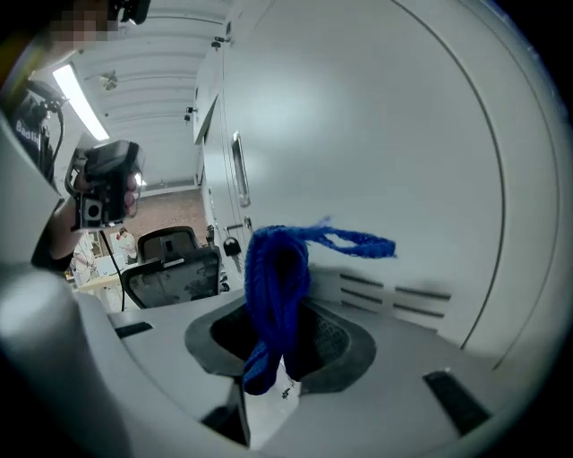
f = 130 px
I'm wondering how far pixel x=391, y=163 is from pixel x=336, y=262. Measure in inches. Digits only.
2.7
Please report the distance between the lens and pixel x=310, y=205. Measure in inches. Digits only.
3.8
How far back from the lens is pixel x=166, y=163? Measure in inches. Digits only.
99.0
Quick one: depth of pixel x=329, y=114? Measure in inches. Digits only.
2.6
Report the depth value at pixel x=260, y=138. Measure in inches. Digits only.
4.9
